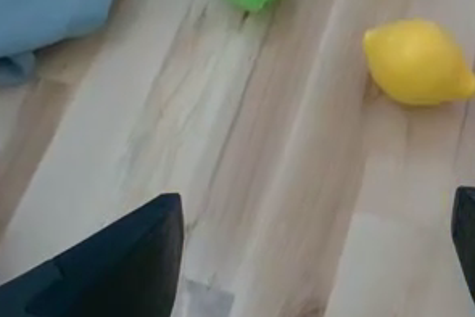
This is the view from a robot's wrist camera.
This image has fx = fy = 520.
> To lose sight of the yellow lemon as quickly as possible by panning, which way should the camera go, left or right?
left
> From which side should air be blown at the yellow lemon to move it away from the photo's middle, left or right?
left
